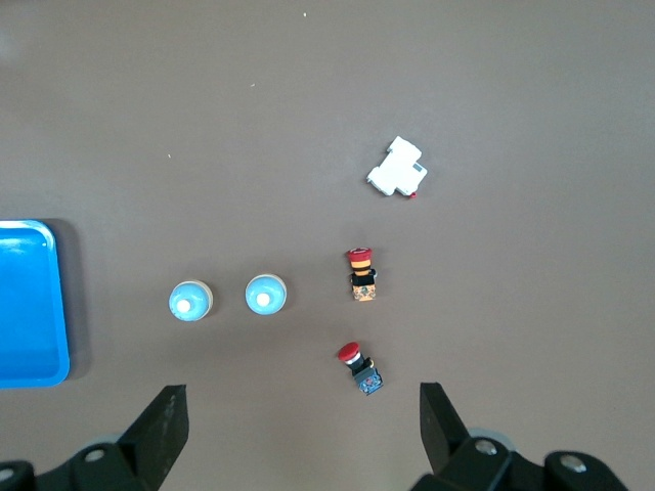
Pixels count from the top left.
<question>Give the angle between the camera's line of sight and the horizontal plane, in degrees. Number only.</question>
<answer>84</answer>
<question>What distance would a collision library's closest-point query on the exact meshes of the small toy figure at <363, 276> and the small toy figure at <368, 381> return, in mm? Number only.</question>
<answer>70</answer>
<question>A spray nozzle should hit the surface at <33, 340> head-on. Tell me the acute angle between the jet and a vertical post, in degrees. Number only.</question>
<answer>1</answer>
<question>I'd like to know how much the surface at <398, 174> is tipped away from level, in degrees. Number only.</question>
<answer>1</answer>
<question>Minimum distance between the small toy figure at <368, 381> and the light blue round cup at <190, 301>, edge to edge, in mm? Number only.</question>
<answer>209</answer>
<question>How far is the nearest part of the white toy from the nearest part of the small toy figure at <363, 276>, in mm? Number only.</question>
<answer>83</answer>
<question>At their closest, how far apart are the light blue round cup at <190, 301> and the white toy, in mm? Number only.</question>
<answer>291</answer>
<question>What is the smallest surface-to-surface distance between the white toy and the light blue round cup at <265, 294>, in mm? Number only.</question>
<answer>197</answer>
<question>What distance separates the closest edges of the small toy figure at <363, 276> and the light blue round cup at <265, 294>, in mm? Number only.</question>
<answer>100</answer>
